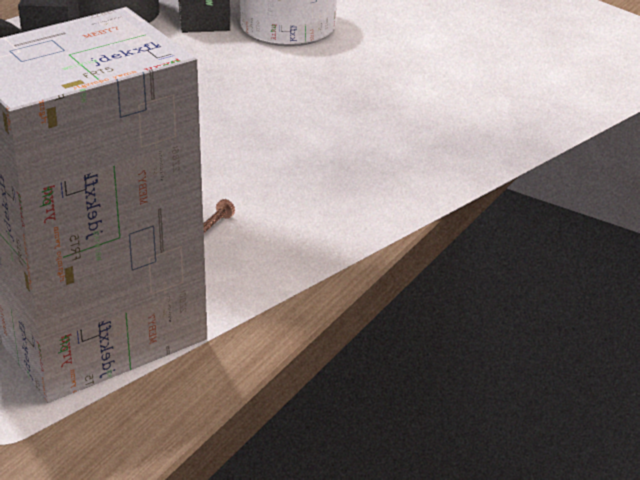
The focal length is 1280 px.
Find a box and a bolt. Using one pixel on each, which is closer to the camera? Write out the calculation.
Box: at (99, 201), depth ~ 58.4 cm
Bolt: at (221, 212), depth ~ 75.8 cm
Compare the depths: 58.4 < 75.8
Closer: box
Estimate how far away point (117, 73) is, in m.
0.563
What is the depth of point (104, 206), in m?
0.587
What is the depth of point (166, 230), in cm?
61.6
